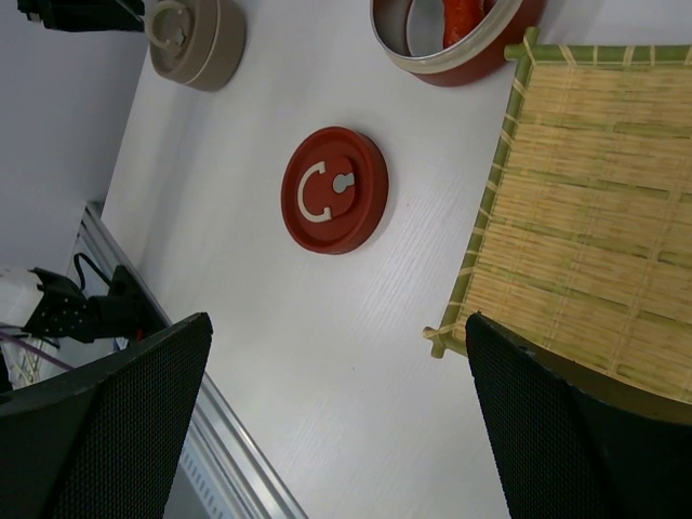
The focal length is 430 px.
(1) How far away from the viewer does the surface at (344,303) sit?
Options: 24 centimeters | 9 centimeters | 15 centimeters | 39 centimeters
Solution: 39 centimeters
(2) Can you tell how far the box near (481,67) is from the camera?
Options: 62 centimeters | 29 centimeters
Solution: 29 centimeters
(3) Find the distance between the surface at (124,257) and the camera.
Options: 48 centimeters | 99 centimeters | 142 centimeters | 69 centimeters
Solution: 69 centimeters
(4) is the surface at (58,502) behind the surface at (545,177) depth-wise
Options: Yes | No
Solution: No
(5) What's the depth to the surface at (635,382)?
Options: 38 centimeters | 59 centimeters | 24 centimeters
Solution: 24 centimeters
